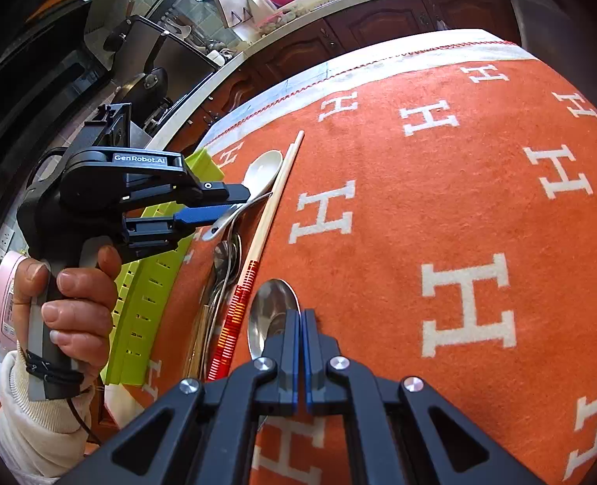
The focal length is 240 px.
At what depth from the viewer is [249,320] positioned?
0.14 metres

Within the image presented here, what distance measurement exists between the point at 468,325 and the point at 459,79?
0.760ft

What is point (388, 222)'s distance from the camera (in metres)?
0.13

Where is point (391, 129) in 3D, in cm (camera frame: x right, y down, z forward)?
(7.5, -9.3, 16.8)

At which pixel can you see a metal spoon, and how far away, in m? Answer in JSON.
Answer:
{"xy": [268, 309], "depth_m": 0.142}

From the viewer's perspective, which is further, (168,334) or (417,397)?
(168,334)

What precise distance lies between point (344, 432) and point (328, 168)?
178mm

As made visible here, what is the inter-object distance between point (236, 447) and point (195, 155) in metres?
0.32

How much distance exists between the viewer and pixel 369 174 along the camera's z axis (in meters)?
0.16

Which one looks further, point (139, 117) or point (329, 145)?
point (139, 117)

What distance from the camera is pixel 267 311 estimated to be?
0.466 feet

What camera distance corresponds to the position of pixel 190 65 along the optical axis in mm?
694

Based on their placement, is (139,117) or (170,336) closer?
(170,336)

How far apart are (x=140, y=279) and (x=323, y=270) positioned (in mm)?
184

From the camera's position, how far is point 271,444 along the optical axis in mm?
96

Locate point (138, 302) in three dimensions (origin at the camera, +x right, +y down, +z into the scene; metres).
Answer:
(-0.162, 0.058, 0.196)

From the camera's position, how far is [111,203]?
4.90 inches

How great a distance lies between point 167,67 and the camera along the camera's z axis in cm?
68.1
